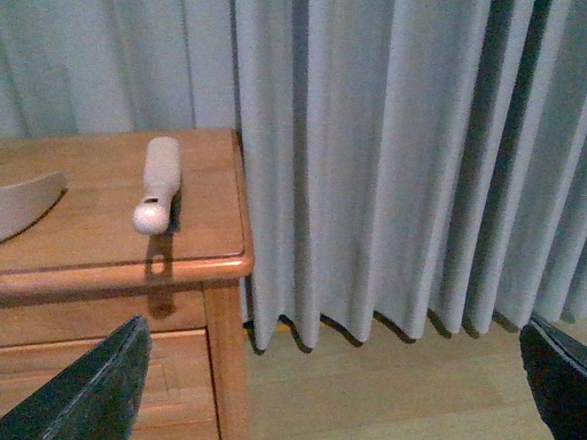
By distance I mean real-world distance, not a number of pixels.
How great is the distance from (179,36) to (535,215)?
80.5 centimetres

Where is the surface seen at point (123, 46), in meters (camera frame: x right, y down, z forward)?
(-0.271, -0.276, 0.729)

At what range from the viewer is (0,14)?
68.0 cm

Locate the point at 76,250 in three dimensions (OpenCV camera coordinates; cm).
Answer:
(-22.4, 3.1, 46.8)

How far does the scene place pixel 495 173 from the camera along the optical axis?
3.024 ft

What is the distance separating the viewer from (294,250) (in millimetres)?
936

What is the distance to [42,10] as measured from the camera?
2.252 ft

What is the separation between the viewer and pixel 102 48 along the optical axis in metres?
0.710

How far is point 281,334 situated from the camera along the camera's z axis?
1050 millimetres

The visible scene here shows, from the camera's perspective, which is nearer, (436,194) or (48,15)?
(48,15)

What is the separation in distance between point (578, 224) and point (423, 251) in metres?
0.387

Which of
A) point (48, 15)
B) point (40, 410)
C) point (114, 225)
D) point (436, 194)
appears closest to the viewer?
point (40, 410)

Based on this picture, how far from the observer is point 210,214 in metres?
0.535

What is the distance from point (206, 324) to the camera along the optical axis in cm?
50.5

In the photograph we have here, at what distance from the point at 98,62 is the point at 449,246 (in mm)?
751

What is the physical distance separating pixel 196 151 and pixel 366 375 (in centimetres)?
57.1

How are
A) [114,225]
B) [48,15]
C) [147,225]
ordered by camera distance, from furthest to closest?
1. [48,15]
2. [114,225]
3. [147,225]

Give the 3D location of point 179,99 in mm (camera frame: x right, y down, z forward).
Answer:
(-196, -208, 791)

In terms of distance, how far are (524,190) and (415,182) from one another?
285 mm

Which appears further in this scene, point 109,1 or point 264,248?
point 264,248

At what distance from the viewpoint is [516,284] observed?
107.7cm

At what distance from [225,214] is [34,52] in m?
0.448

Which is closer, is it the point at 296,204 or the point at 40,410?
the point at 40,410
